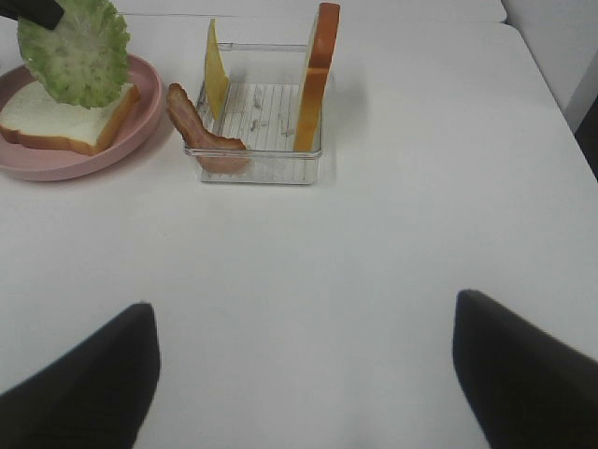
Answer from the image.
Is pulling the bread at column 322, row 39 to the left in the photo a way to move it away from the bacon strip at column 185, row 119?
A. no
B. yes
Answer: A.
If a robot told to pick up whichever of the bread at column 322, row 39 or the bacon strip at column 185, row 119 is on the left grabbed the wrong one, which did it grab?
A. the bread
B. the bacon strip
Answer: A.
